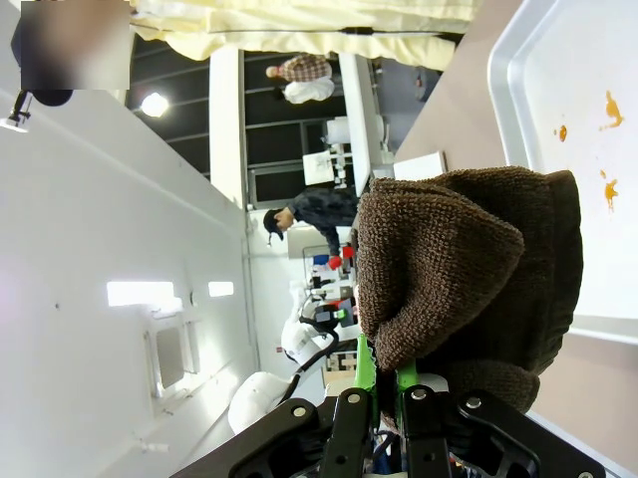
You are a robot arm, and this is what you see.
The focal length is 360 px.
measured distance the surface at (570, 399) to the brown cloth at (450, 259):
37.8 cm
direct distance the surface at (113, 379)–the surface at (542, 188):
256.4 cm
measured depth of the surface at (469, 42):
49.1 cm
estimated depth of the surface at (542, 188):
11.3 cm
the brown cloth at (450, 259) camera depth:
10.3 cm
